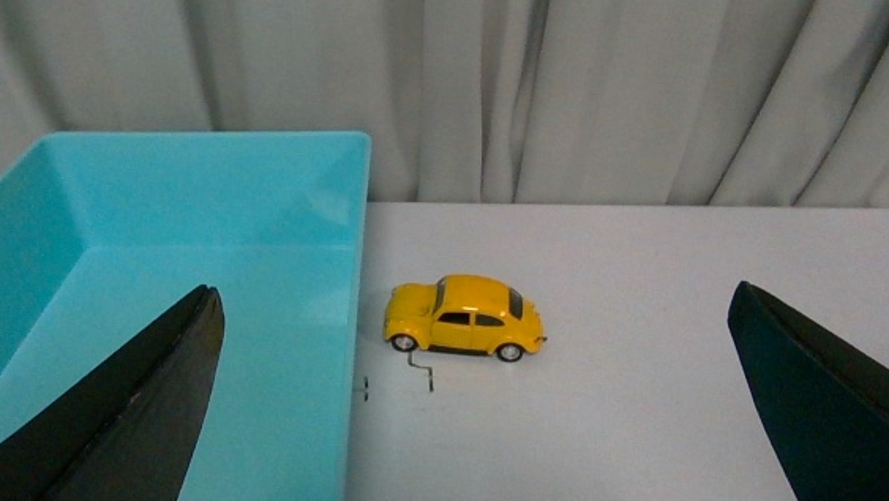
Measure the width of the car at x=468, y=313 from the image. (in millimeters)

That'd be about 49 millimeters.

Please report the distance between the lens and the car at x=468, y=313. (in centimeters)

It's about 39.3 centimeters away.

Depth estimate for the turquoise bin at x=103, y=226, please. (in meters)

The camera is 0.495 meters from the turquoise bin at x=103, y=226.

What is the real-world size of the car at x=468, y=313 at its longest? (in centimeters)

I'd say 10.1 centimeters.

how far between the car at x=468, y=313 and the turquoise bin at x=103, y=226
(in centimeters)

Just about 30.0 centimeters.

